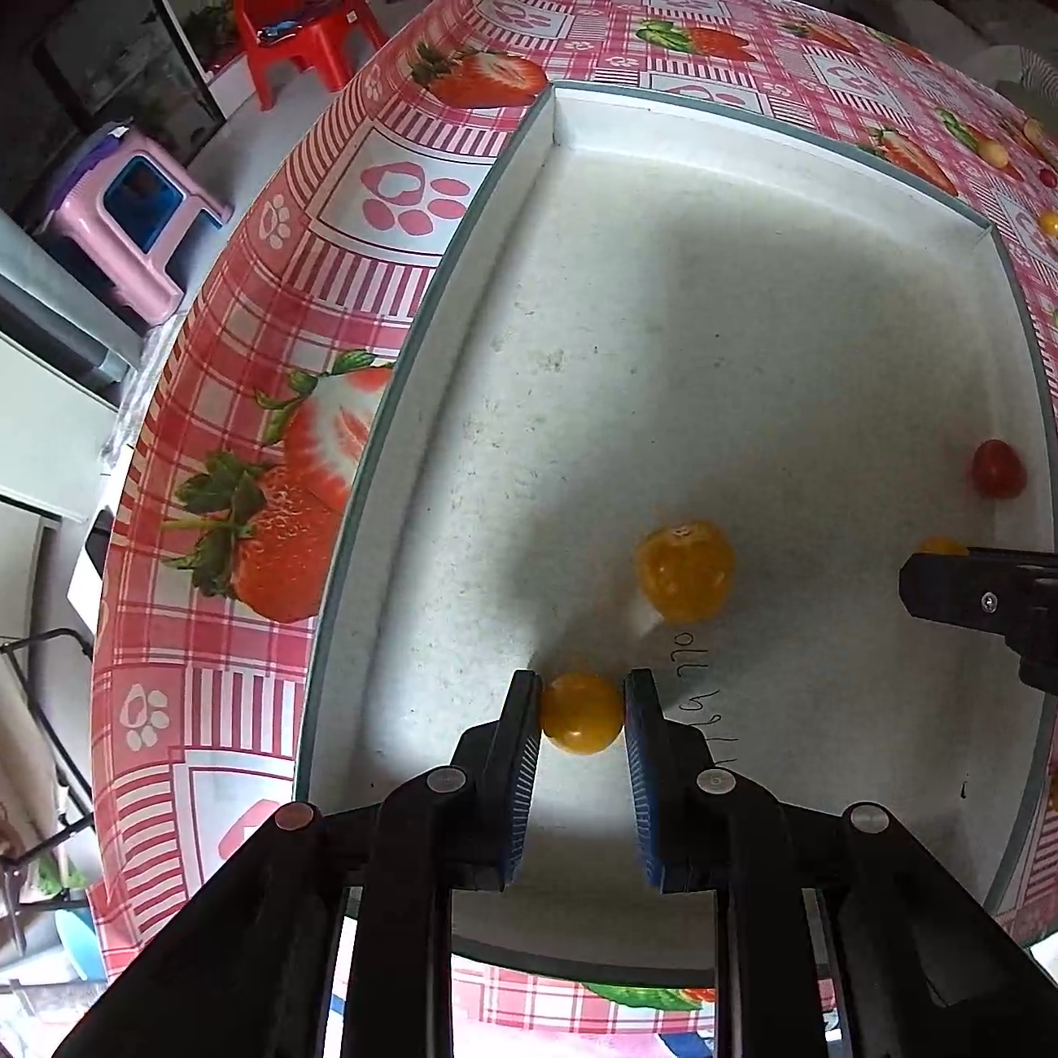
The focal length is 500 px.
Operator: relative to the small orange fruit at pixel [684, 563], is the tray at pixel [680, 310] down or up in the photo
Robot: Up.
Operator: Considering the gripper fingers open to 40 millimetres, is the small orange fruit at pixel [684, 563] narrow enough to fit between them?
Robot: Yes.
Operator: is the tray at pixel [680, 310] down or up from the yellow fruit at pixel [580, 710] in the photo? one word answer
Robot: Up.
